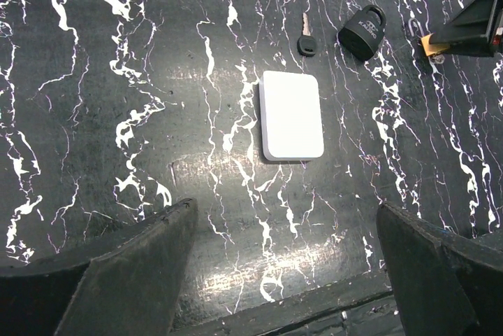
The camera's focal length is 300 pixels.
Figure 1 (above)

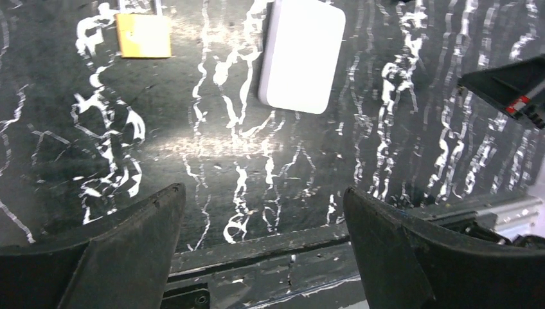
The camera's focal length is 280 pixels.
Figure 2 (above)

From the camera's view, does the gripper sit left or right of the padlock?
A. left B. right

B

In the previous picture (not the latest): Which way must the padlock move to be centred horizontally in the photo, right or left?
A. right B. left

B

